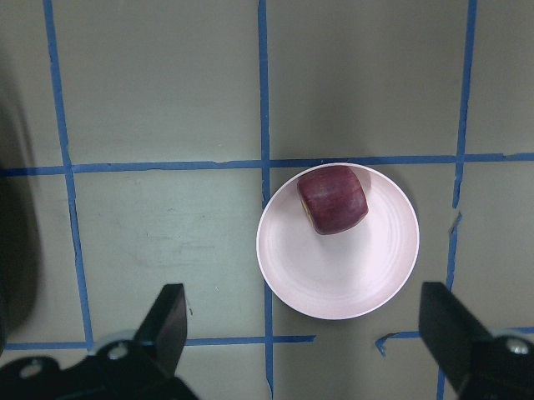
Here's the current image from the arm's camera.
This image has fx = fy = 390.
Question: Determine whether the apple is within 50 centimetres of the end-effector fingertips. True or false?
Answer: True.

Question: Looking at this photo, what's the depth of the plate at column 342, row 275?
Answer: 50.5 centimetres or so.

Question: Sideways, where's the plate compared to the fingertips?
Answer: It's 7.0 centimetres to the right.

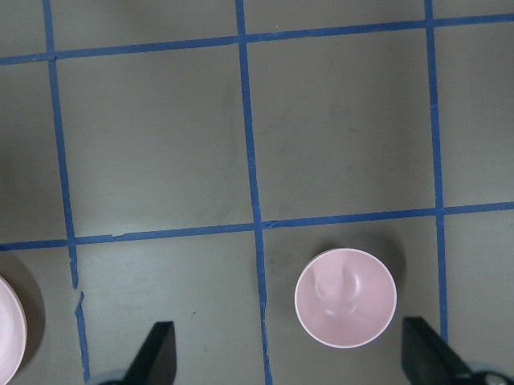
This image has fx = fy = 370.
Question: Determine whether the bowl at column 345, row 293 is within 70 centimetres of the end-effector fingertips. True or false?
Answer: True.

